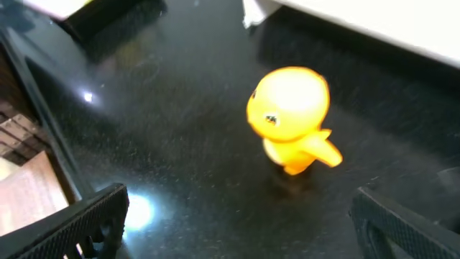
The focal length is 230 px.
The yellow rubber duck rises 0.13 m from the table.
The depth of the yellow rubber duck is 0.18 m.
